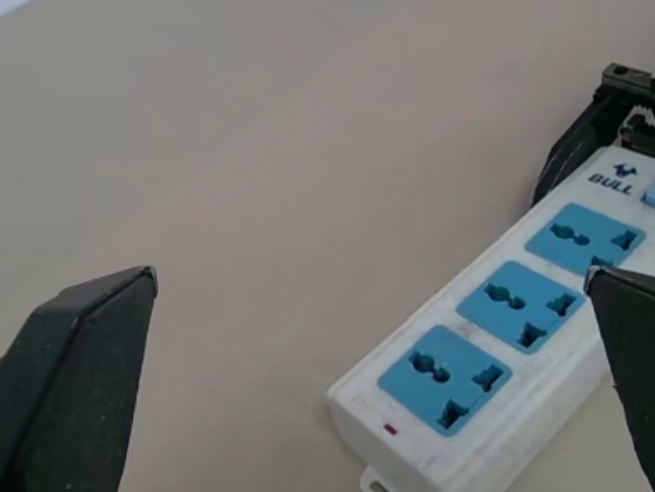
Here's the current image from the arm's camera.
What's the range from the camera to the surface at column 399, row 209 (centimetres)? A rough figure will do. 34cm
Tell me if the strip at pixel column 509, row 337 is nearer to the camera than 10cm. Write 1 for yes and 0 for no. 0
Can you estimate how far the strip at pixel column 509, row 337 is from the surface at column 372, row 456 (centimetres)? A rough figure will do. 6cm
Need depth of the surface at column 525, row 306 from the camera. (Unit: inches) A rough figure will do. 9in
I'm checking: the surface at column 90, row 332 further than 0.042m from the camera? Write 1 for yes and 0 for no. 1
